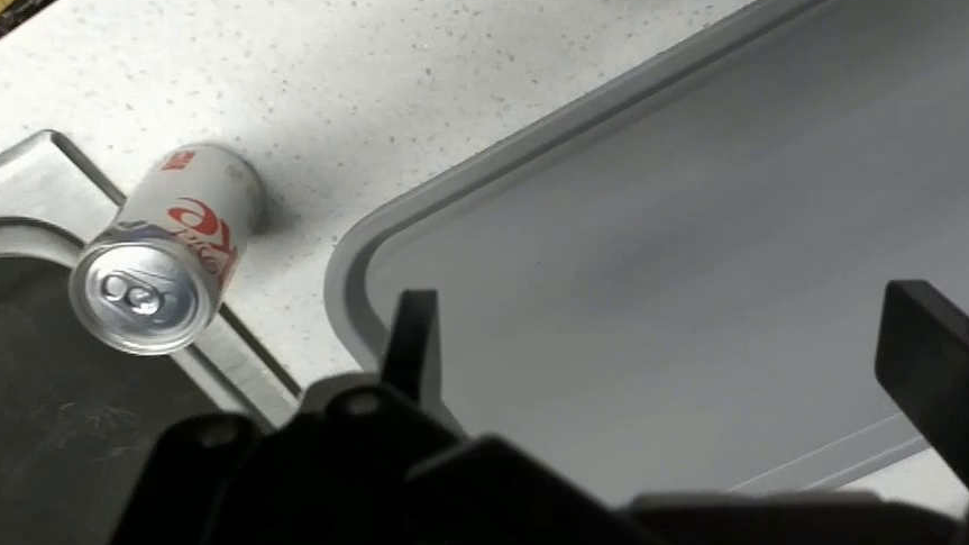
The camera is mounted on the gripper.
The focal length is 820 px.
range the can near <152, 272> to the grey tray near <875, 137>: 13.9 inches
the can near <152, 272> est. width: 2.1 inches
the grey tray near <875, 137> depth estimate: 16.8 inches
